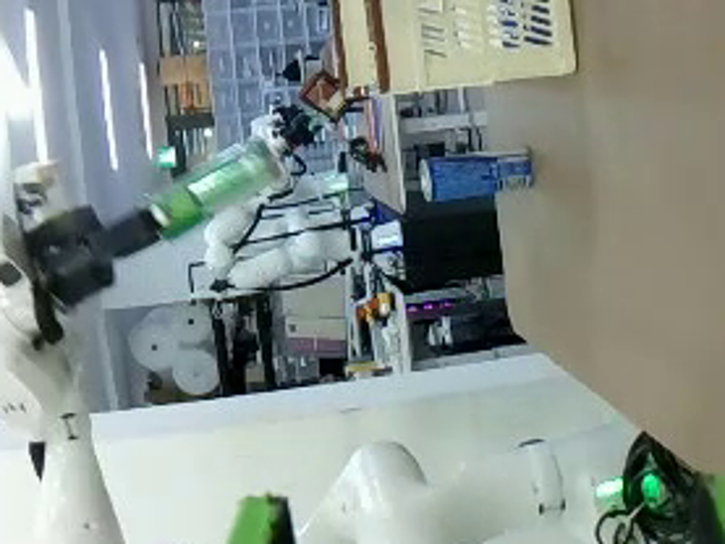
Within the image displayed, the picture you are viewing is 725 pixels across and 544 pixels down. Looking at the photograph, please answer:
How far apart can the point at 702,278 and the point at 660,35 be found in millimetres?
188

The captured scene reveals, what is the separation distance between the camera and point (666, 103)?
2.290ft

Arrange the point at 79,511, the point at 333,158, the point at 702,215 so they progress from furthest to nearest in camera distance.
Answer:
1. the point at 333,158
2. the point at 79,511
3. the point at 702,215

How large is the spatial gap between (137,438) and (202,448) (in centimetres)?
13.5

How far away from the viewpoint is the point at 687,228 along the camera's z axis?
69.7cm

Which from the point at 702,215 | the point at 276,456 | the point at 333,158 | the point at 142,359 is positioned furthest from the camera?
the point at 142,359

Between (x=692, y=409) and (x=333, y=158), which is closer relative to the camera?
(x=692, y=409)

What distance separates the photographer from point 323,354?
3.413 m

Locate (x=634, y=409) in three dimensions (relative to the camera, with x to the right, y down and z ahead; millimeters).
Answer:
(251, 129, 854)

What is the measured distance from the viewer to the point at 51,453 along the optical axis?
0.918m

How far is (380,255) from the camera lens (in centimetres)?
284.0

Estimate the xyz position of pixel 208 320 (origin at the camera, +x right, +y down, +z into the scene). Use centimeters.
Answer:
(-76.4, 24.1, 467.1)

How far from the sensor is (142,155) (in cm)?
631.7

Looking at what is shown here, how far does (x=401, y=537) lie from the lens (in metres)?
1.002

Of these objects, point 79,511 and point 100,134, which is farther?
point 100,134

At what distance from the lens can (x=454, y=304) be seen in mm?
3321

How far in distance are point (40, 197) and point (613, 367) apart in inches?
22.66

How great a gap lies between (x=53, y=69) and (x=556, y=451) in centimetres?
433.0

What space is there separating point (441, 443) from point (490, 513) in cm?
89.2

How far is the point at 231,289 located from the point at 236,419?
111.7cm

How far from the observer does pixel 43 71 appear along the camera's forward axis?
181.63 inches

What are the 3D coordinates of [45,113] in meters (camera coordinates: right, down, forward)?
(-1.610, -0.790, 4.616)

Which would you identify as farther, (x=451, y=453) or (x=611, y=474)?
(x=451, y=453)
